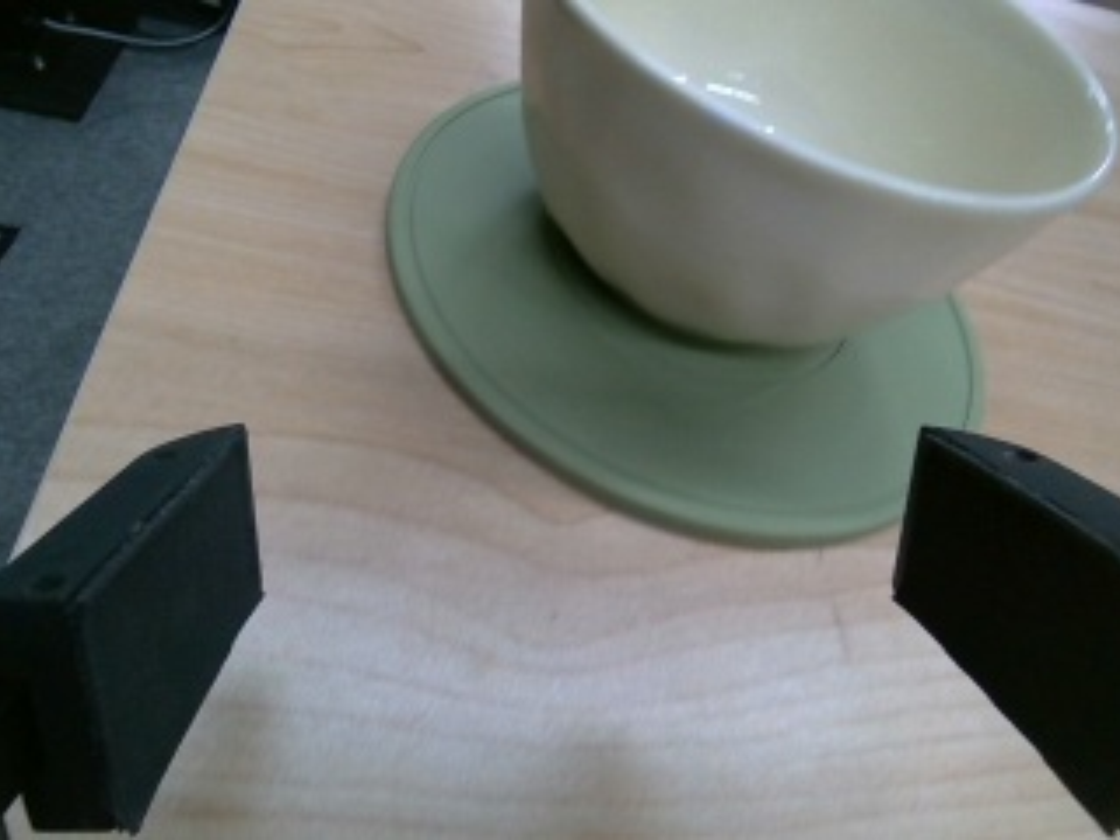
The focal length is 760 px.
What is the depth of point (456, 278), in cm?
17.2
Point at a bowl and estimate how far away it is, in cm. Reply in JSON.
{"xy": [803, 155], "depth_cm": 11.1}
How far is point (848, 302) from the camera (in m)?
0.140
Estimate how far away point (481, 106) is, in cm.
21.3
